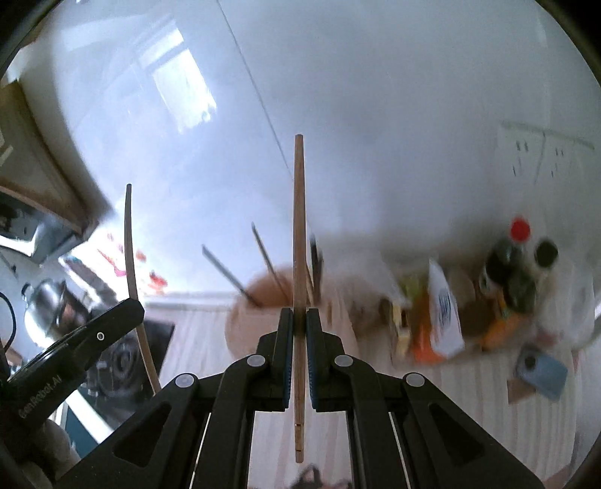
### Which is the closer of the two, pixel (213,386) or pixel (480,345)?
pixel (213,386)

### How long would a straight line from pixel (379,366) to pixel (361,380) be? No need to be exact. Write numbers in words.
thirty-three centimetres

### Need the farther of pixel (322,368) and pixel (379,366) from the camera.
pixel (379,366)

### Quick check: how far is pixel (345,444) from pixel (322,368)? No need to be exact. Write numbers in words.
thirty-three centimetres

